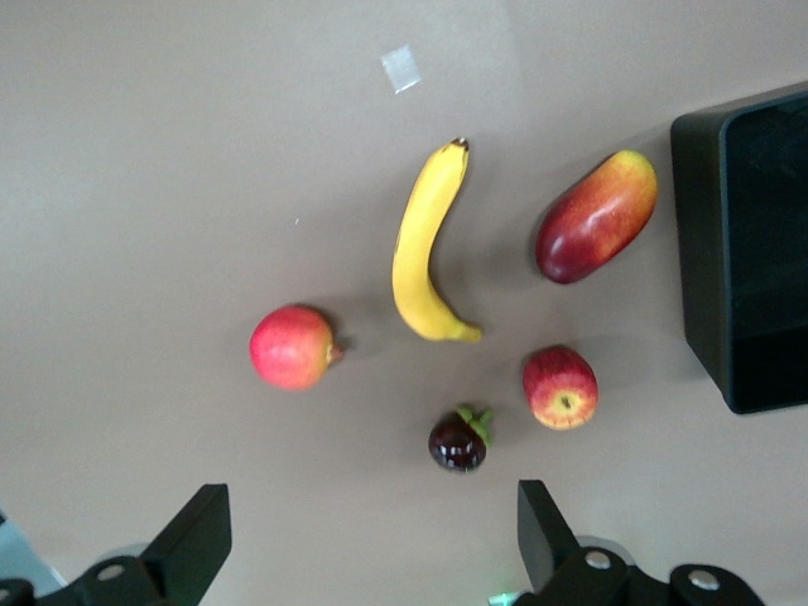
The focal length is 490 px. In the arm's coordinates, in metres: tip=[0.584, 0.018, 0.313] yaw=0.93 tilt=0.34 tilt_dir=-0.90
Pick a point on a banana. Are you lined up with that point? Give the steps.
Banana: pixel (424, 248)
Going straight down, the gripper lands at: (424, 246)
Gap right in the picture ~ 0.000 m
Gap up in the picture ~ -0.001 m
Picture right, in the arm's axes = (cos(yaw), sin(yaw)) = (cos(0.93), sin(0.93)) = (0.598, 0.802)
Picture up, in the arm's axes = (-sin(yaw), cos(yaw)) = (-0.802, 0.598)
Move = gap right * picture right + gap up * picture up = 0.000 * (0.598, 0.802) + (-0.001) * (-0.802, 0.598) = (0.001, -0.001) m
New position = tip + move = (0.584, 0.018) + (0.001, -0.001) = (0.585, 0.017) m
Distance to move = sqrt(0.001**2 + (-0.001)**2) = 0.001 m
Lined up (within 0.02 m)? 0.001 < 0.02, so yes
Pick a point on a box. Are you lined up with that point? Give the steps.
Box: pixel (701, 253)
Going straight down, the gripper lands at: (424, 246)
Gap right in the picture ~ 0.222 m
Gap up in the picture ~ 0.002 m
Picture right, in the arm's axes = (cos(yaw), sin(yaw)) = (cos(0.93), sin(0.93)) = (0.598, 0.802)
Picture up, in the arm's axes = (-sin(yaw), cos(yaw)) = (-0.802, 0.598)
Move = gap right * picture right + gap up * picture up = 0.222 * (0.598, 0.802) + 0.002 * (-0.802, 0.598) = (0.131, 0.179) m
New position = tip + move = (0.584, 0.018) + (0.131, 0.179) = (0.715, 0.197) m
Distance to move = sqrt(0.131**2 + 0.179**2) = 0.222 m
Lined up (within 0.02 m)? 0.222 >= 0.02, so no
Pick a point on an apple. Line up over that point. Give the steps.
Apple: pixel (559, 386)
Going straight down, the gripper lands at: (424, 246)
Gap right in the picture ~ 0.122 m
Gap up in the picture ~ -0.122 m
Picture right, in the arm's axes = (cos(yaw), sin(yaw)) = (cos(0.93), sin(0.93)) = (0.598, 0.802)
Picture up, in the arm's axes = (-sin(yaw), cos(yaw)) = (-0.802, 0.598)
Move = gap right * picture right + gap up * picture up = 0.122 * (0.598, 0.802) + (-0.122) * (-0.802, 0.598) = (0.171, 0.025) m
New position = tip + move = (0.584, 0.018) + (0.171, 0.025) = (0.755, 0.043) m
Distance to move = sqrt(0.171**2 + 0.025**2) = 0.173 m
Lined up before moving (within 0.02 m)? 0.173 >= 0.02, so no
